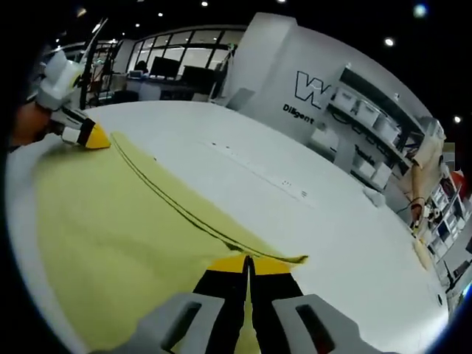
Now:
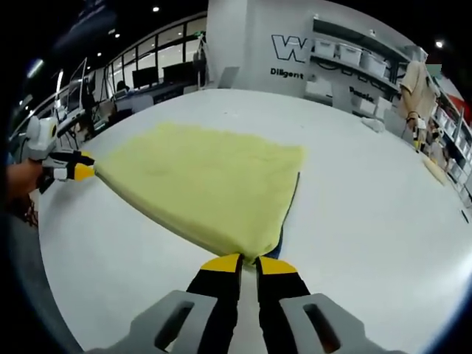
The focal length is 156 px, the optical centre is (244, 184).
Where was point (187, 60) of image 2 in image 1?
[210, 67]
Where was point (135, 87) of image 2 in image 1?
[152, 73]
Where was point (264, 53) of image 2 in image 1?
[284, 87]
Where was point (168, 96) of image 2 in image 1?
[176, 97]
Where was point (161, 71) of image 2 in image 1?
[181, 68]
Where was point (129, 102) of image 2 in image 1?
[138, 86]
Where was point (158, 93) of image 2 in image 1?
[169, 89]
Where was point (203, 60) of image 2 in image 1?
[223, 73]
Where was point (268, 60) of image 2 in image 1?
[285, 94]
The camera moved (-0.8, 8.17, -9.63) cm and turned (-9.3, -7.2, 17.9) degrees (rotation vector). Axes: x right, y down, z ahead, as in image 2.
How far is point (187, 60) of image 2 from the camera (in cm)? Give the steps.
Same point in image 1: (210, 67)
Lens distortion: too large to triangulate
Estimated depth ~ 251.9 cm
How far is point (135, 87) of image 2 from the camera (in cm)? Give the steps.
Same point in image 1: (152, 73)
Lens distortion: too large to triangulate
Estimated depth ~ 175.7 cm
